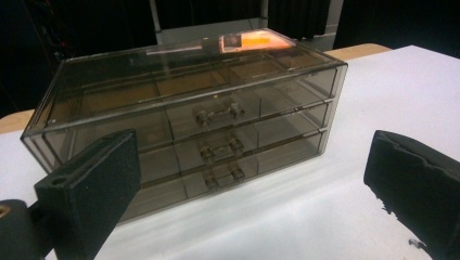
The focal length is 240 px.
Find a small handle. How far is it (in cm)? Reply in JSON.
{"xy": [217, 115], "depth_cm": 17.4}
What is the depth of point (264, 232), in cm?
18.9
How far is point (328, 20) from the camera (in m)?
2.41
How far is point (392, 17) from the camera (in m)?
1.09
